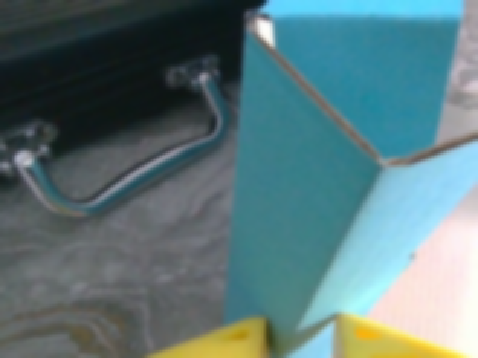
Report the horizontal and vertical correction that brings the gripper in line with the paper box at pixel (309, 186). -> 0.001 metres right, then 0.047 metres up
